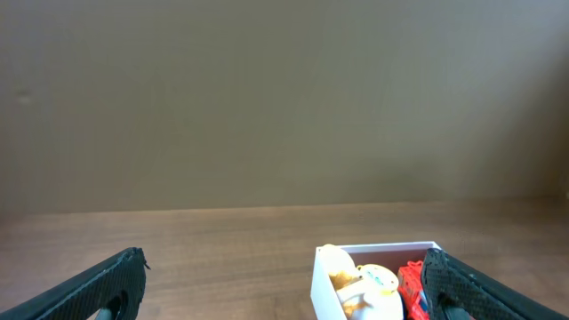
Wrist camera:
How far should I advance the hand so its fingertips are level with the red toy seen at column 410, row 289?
about 20.2 centimeters
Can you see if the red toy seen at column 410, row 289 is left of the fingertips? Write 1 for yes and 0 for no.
0
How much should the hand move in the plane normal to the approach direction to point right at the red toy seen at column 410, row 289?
right 16.9 centimeters, down 25.6 centimeters
